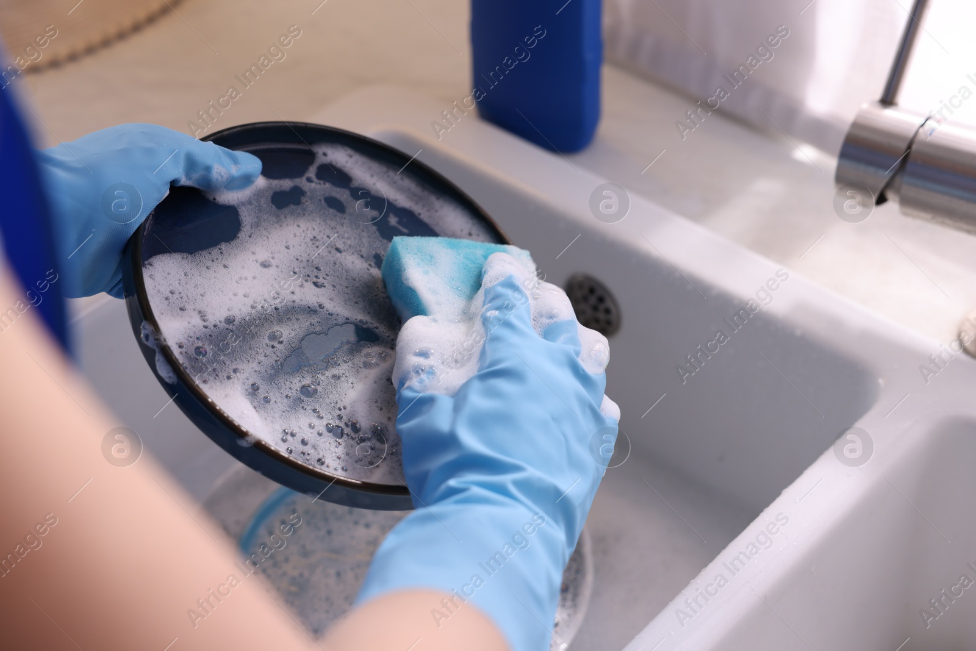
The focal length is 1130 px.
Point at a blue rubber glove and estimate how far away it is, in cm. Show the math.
Location: (123, 192)
Opposite edges: (55, 237), (213, 143)
Apparent size = √((213 − 55)² + (237 − 143)²) = 184 px
Actual size ≈ 10.8 cm
Depth = focal length × actual size / apparent size = 1130 × 10.8 / 184 = 66.3 cm
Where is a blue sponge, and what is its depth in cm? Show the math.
Location: (437, 273)
Opposite edges: (387, 284), (529, 255)
Apparent size = √((529 − 387)² + (284 − 255)²) = 145 px
Actual size ≈ 8.8 cm
Depth = focal length × actual size / apparent size = 1130 × 8.8 / 145 = 68.6 cm
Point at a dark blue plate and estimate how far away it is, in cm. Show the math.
Location: (307, 312)
Opposite edges: (278, 479), (307, 125)
Apparent size = √((307 − 278)² + (479 − 125)²) = 355 px
Actual size ≈ 20.6 cm
Depth = focal length × actual size / apparent size = 1130 × 20.6 / 355 = 65.6 cm
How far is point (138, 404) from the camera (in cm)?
90.0
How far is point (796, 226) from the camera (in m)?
0.969
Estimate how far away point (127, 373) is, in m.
0.879
